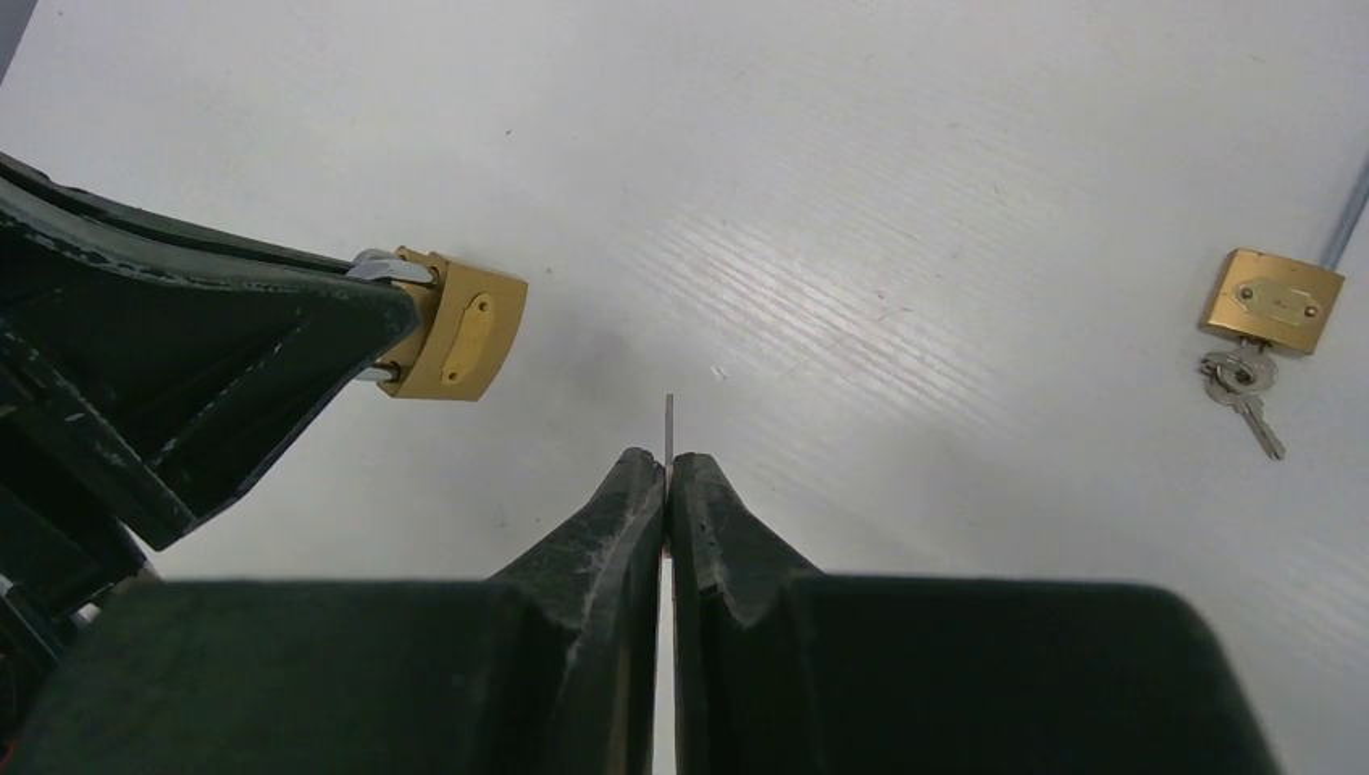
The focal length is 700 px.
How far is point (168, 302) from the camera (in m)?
0.14
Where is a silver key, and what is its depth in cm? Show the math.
Position in the image: (1242, 402)
Edges: (1213, 375), (1284, 448)
Span in pixels = sqrt((1284 - 1213)**2 + (448 - 375)**2) = 102 px
Actual span ~ 3.0 cm
Depth = focal length * actual span / span in pixels = 700 * 3.0 / 102 = 20.6 cm
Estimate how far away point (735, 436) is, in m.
0.27
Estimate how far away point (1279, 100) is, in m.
0.23
